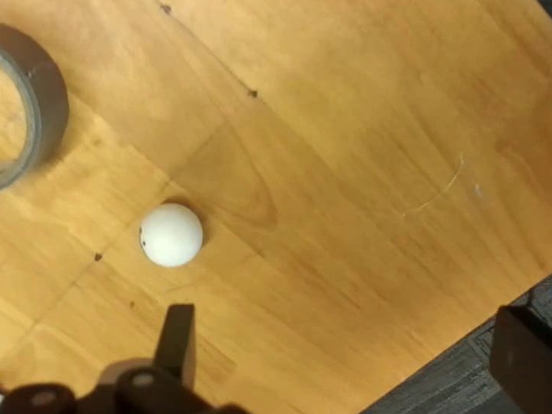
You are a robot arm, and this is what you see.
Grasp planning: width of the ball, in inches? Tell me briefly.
Around 1.5 in across.

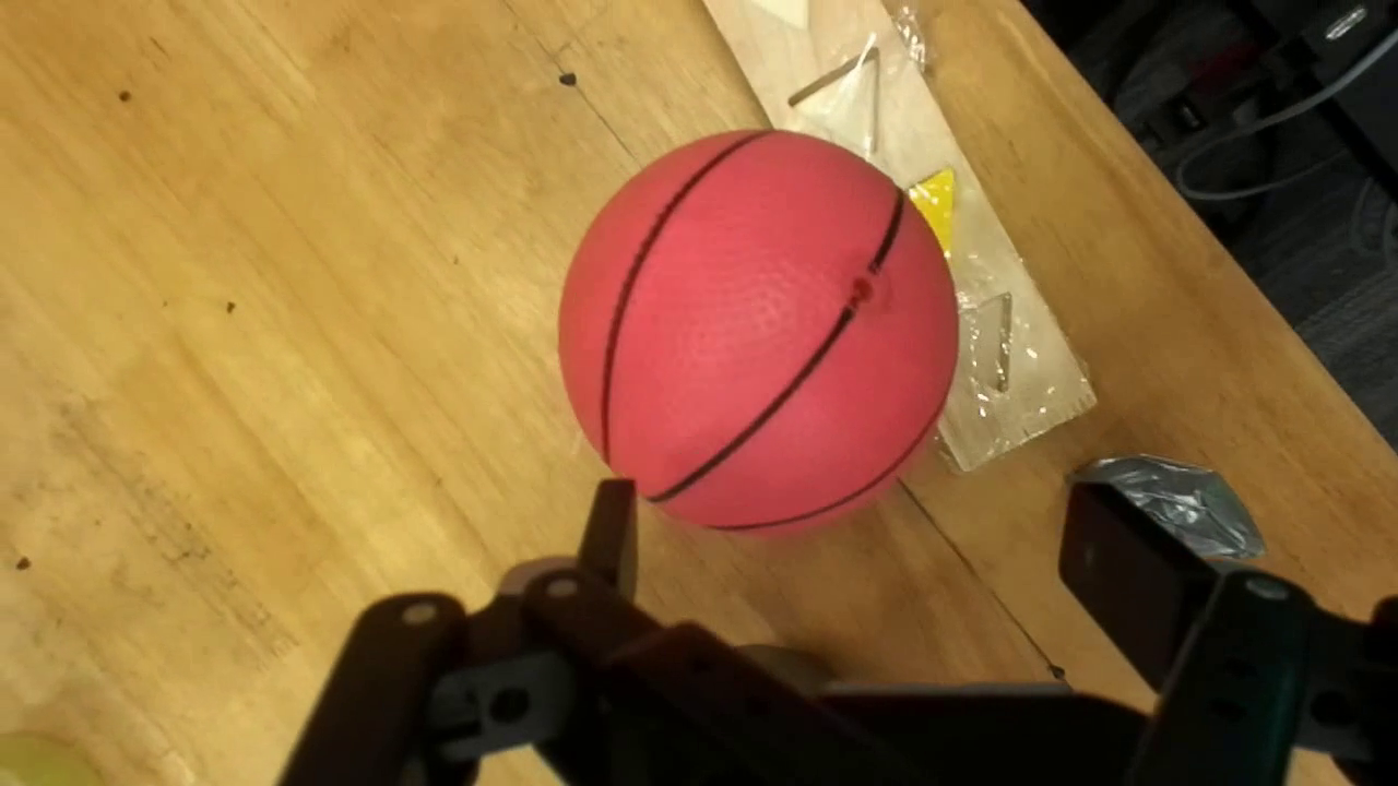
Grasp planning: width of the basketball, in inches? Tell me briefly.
Around 4.2 in across.

